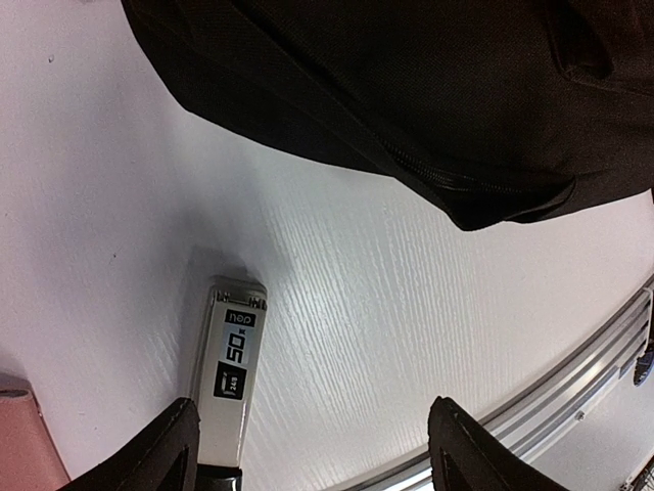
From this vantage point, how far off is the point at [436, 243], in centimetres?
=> 20.6 centimetres
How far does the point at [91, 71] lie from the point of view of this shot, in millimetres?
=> 144 millimetres
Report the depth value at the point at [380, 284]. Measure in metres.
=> 0.199 metres
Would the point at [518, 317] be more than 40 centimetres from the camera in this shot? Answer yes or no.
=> No
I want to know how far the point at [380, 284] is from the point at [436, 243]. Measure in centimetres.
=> 4.4 centimetres
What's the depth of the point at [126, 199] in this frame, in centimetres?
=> 15.8 centimetres
